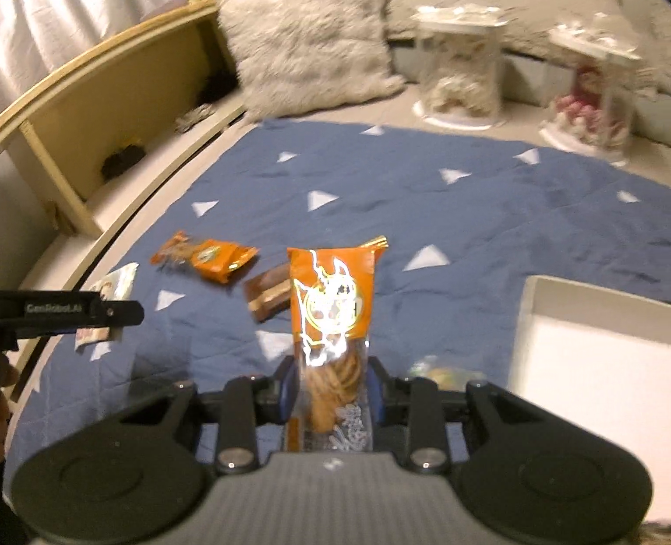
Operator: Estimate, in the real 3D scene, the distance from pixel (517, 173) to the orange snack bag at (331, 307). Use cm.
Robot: 40.6
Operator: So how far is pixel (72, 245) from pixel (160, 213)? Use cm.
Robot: 21.5
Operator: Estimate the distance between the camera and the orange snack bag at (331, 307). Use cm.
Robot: 13.7
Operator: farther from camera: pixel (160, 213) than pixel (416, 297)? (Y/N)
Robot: Y
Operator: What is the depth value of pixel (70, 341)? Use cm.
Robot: 32.7
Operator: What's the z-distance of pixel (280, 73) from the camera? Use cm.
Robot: 57.5
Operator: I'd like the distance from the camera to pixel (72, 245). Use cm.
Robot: 47.3
